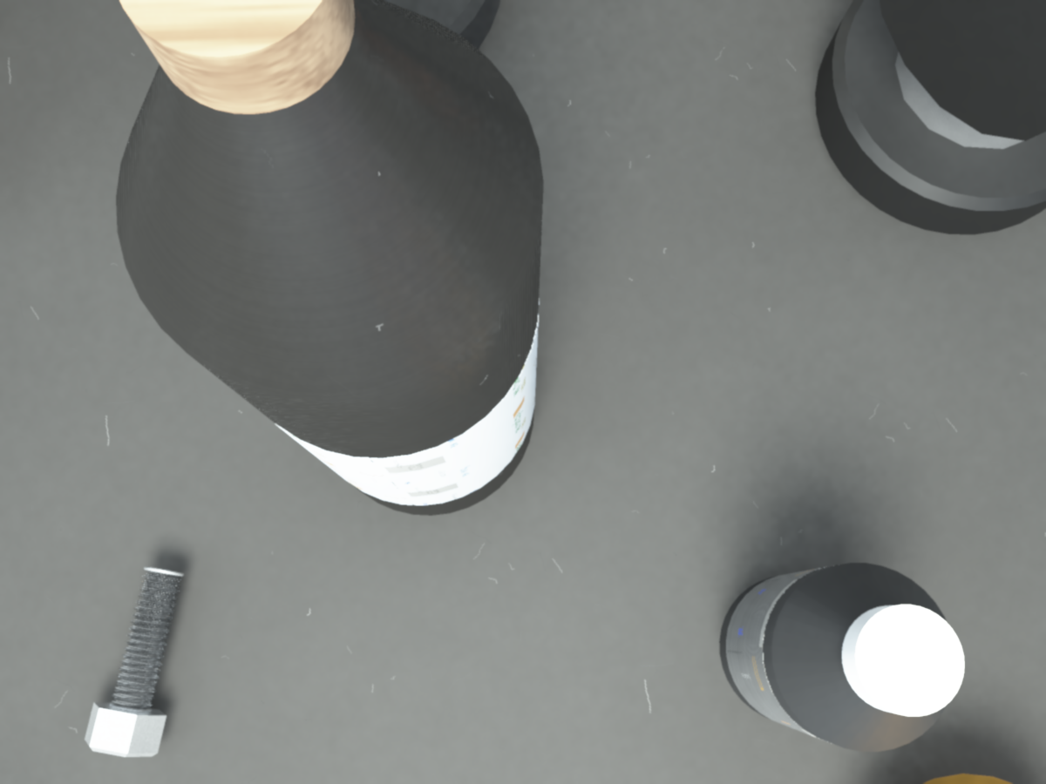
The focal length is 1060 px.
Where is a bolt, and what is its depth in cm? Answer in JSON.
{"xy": [138, 677], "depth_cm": 40.5}
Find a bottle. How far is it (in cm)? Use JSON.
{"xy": [343, 233], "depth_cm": 17.8}
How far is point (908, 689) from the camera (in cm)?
29.2
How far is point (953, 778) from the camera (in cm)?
37.8
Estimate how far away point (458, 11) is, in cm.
44.6
